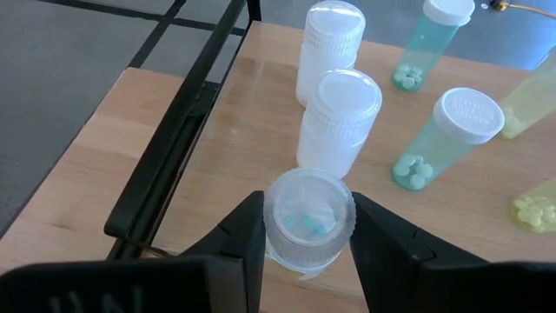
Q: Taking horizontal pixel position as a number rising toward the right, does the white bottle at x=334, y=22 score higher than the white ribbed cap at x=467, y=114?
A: no
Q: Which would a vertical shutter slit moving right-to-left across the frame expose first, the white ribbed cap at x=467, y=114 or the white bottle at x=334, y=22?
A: the white ribbed cap
